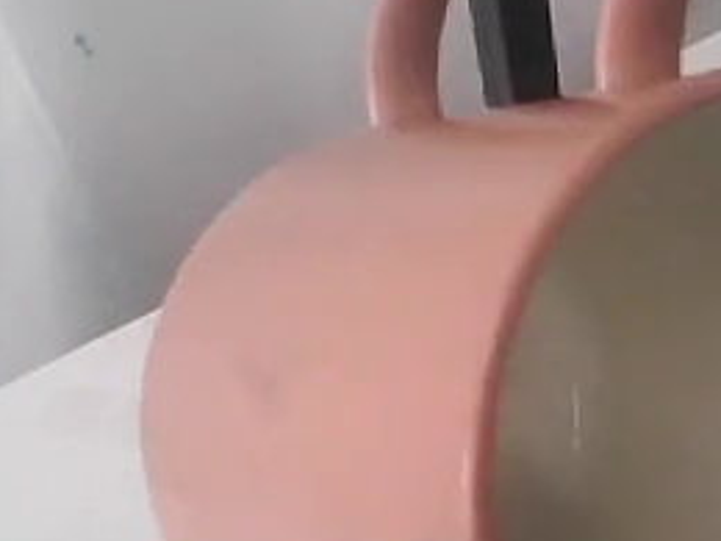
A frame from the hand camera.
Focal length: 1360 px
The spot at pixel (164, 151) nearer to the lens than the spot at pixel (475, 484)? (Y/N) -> N
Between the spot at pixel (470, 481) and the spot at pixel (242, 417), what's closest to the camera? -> the spot at pixel (470, 481)
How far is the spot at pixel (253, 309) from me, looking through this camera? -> about 16.8 cm
